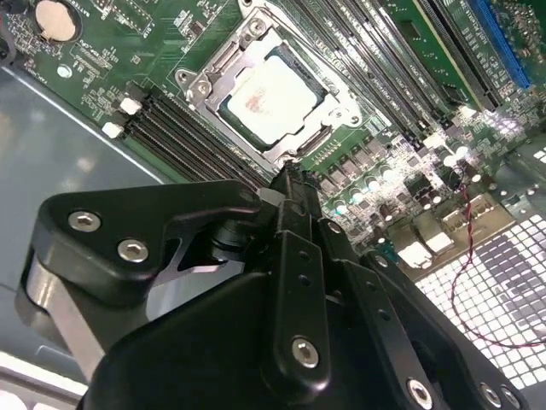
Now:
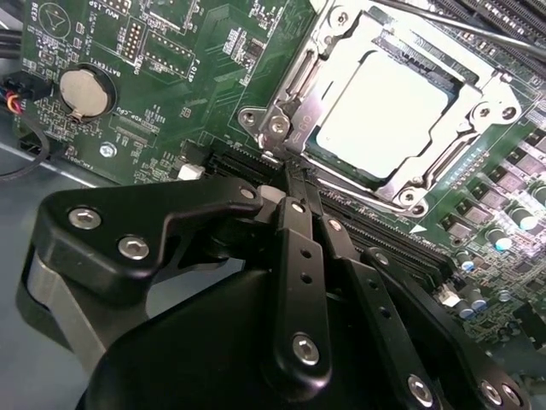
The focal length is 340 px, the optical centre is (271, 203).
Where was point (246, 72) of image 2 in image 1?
[188, 43]
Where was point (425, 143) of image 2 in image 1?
[299, 127]
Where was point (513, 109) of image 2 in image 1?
[357, 118]
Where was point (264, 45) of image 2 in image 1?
[203, 28]
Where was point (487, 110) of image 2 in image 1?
[340, 114]
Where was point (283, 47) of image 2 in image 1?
[216, 34]
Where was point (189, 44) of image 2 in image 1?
[149, 10]
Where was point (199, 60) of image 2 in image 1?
[154, 24]
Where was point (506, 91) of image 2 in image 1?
[354, 105]
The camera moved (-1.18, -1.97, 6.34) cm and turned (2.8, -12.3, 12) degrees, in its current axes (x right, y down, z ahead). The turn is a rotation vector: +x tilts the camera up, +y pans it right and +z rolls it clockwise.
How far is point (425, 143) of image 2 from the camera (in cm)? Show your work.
In image 1: (299, 127)
Lens distortion: small
With the camera's turn undone = (299, 127) rotated by (-2.8, 12.3, -12) degrees = (358, 130)
Parallax in x = 358 - 425 = -67 px
Pixels from centre = 358 - 271 = 87 px
Depth = (focal length · move right - pixels from centre · move ahead) / parallax = (340 · (-1.18) - 87 · 6.34) / (-67) = (-401.2 - 551.58) / (-67) = -952.78 / (-67) = 14.2 cm
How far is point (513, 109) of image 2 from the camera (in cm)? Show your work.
In image 1: (357, 118)
Lens distortion: small
With the camera's turn undone = (357, 118) rotated by (-2.8, 12.3, -12) degrees = (418, 105)
Parallax in x = 418 - 513 = -95 px
Pixels from centre = 418 - 271 = 147 px
Depth = (focal length · move right - pixels from centre · move ahead) / parallax = (340 · (-1.18) - 147 · 6.34) / (-95) = (-401.2 - 931.98) / (-95) = -1333.18 / (-95) = 14.0 cm
